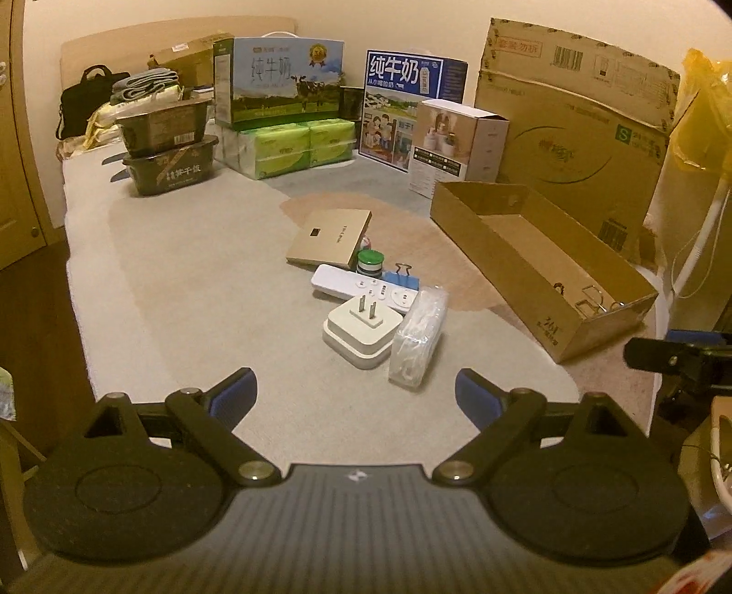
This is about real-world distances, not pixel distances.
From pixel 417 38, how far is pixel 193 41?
1.021 m

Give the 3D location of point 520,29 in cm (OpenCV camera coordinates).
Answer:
(31.5, -50.2, 45.6)

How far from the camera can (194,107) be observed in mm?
533

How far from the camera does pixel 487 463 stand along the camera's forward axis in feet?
0.197

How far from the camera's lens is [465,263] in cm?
46.0

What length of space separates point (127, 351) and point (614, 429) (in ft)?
1.223

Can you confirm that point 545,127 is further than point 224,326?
Yes

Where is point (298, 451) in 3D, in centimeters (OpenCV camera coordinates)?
(-4.4, 12.3, 23.5)

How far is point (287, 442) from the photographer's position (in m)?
0.239

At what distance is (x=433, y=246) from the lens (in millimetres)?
489

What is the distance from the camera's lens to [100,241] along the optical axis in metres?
0.434

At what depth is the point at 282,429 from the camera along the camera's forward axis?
24.8 centimetres

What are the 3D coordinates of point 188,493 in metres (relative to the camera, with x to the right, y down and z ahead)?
(-0.031, 0.037, 0.048)

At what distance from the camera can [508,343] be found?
13.50 inches

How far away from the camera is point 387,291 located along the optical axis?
1.221ft

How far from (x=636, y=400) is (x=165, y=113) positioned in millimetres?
838

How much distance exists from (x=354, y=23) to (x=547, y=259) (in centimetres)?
156.7

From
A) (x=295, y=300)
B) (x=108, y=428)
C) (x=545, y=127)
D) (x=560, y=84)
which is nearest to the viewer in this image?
(x=108, y=428)

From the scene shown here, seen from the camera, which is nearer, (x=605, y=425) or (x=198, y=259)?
(x=605, y=425)

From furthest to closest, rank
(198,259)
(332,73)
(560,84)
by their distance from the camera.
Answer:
(332,73)
(560,84)
(198,259)

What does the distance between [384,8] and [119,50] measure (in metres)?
1.243

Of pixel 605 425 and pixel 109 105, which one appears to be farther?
pixel 109 105

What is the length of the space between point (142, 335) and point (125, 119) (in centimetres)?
44.4
